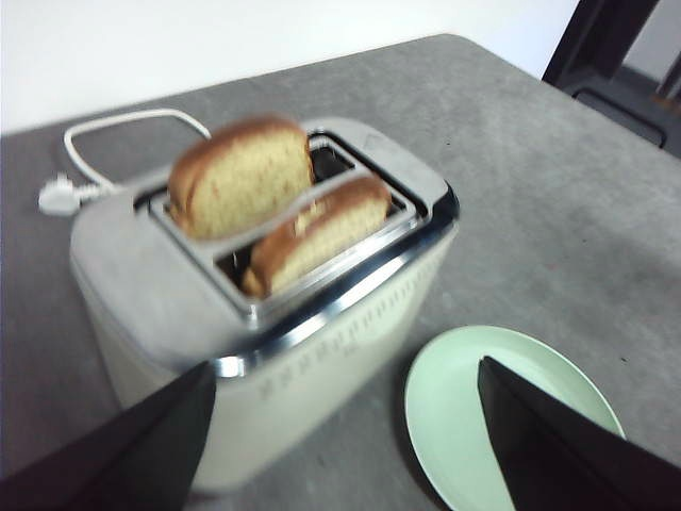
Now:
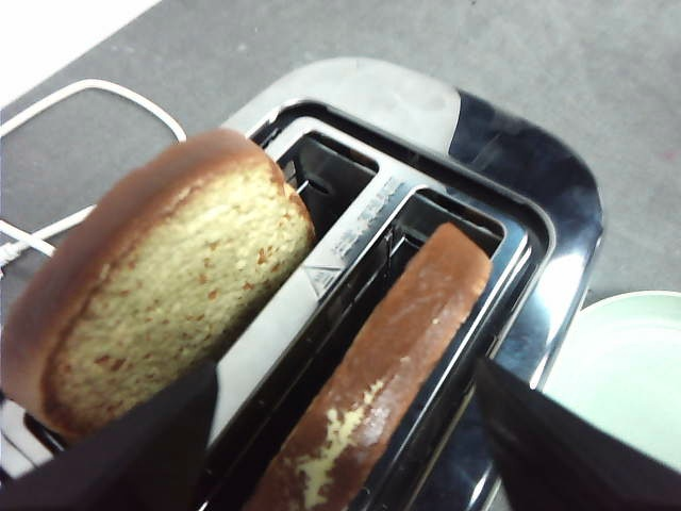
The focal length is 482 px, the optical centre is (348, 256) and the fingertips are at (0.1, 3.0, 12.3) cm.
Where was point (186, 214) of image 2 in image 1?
[269, 139]
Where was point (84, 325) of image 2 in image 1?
[218, 159]
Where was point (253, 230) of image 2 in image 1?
[288, 168]
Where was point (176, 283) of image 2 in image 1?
[251, 169]
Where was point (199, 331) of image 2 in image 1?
[246, 207]
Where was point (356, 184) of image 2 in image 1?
[341, 172]
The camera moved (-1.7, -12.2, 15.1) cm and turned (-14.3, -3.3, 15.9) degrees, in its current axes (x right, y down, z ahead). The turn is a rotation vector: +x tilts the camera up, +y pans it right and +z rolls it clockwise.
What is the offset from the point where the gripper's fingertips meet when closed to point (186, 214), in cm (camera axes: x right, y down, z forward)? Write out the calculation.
Match in image 1: (269, 139)
Lens distortion: small
With the camera's turn undone = (269, 139) rotated by (14.3, 3.3, -15.9) degrees = (242, 30)
Parallax in y = 30 - 214 = -184 px
Pixels from centre = 30 - 256 = -226 px
Depth = (focal length * move down - pixels from centre * move ahead) / parallax = (482 * (-12.2) - (-226) * 15.1) / (-184) = (-5880.4 - (-3412.6)) / (-184) = -2467.8 / (-184) = 13.4 cm
Right of the camera = (x - centre x) * depth / focal length = (186 - 348) * 13.4 / 482 = -4.5 cm
Down from the camera = (y - centre y) * depth / focal length = (214 - 256) * 13.4 / 482 = -1.2 cm
From the fingertips = (right, down, depth) - fingertips = (-4.5, -1.2, 13.4) - (0.1, 3.0, 12.3) = (-4.6, -4.2, 1.1) cm
Between the fingers? no
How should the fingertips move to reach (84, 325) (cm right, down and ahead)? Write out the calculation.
Match in image 1: (218, 159)
Lens distortion: small
With the camera's turn undone = (218, 159) rotated by (14.3, 3.3, -15.9) degrees = (199, 68)
Parallax in y = 68 - 325 = -257 px
Pixels from centre = 68 - 256 = -188 px
Depth = (focal length * move down - pixels from centre * move ahead) / parallax = (482 * (-12.2) - (-188) * 15.1) / (-257) = (-5880.4 - (-2838.8)) / (-257) = -3041.6 / (-257) = 11.8 cm
Right of the camera = (x - centre x) * depth / focal length = (84 - 348) * 11.8 / 482 = -6.5 cm
Down from the camera = (y - centre y) * depth / focal length = (325 - 256) * 11.8 / 482 = 1.7 cm
From the fingertips = (right, down, depth) - fingertips = (-6.5, 1.7, 11.8) - (0.1, 3.0, 12.3) = (-6.6, -1.3, -0.5) cm
Between the fingers? no
